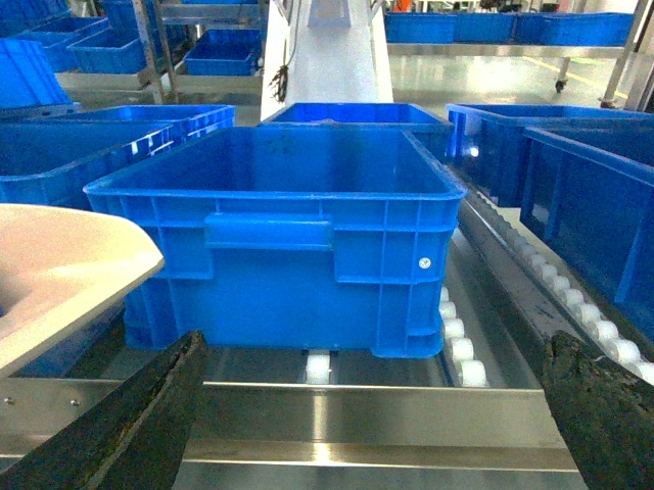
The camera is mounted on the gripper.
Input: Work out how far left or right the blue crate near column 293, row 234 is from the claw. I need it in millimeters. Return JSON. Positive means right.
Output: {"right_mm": -42}
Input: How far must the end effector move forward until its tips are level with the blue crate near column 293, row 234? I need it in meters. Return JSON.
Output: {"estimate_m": 0.211}
